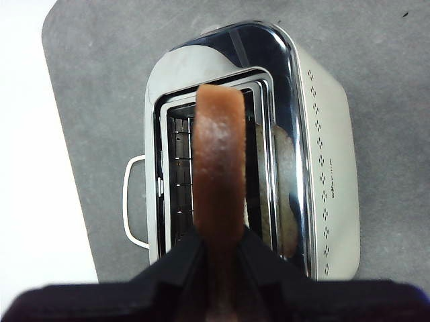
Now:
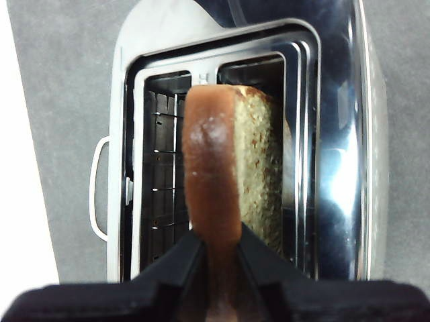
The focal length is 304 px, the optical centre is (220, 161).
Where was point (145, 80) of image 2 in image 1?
[167, 110]
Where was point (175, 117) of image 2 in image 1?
[189, 133]
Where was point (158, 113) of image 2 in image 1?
[177, 131]
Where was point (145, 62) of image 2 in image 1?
[166, 98]
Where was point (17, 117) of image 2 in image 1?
[58, 148]
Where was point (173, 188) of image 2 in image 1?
[190, 184]
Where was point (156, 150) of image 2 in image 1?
[177, 157]
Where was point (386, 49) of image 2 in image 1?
[348, 70]
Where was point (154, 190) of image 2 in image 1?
[178, 185]
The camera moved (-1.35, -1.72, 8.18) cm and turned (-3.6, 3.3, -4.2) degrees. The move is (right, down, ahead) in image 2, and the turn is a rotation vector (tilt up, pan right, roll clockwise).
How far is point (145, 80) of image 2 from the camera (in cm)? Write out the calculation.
In image 1: (167, 110)
Lens distortion: small
Without the rotation = (167, 110) rotated by (3.6, -3.3, 4.2) degrees = (153, 85)
Shift in x = 153 - 145 = 8 px, too small to triangulate
Estimated depth ≈ 18.9 cm
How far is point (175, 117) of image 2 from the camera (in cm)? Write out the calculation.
In image 1: (189, 133)
Lens distortion: small
Without the rotation = (189, 133) rotated by (3.6, -3.3, 4.2) degrees = (174, 110)
Shift in y = 110 - 117 = -7 px, too small to triangulate
Estimated depth ≈ 21.7 cm
